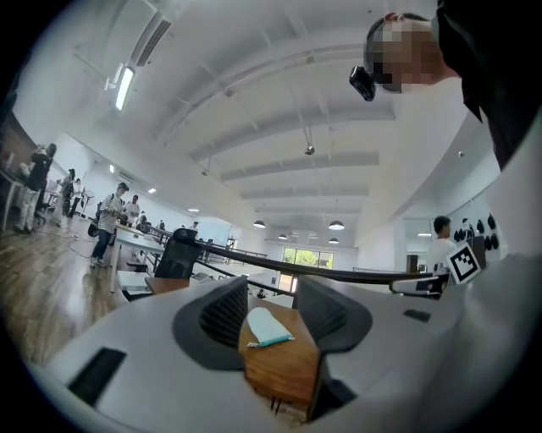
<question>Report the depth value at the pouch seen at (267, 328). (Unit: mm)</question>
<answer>401 mm</answer>
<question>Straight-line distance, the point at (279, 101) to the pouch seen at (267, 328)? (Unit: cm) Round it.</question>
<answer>299 cm</answer>
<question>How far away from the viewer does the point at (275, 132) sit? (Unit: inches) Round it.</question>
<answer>98 in</answer>
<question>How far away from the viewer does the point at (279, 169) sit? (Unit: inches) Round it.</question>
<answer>153 in</answer>
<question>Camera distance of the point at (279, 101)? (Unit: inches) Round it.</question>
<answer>76 in</answer>
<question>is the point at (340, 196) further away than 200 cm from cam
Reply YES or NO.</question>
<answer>YES</answer>
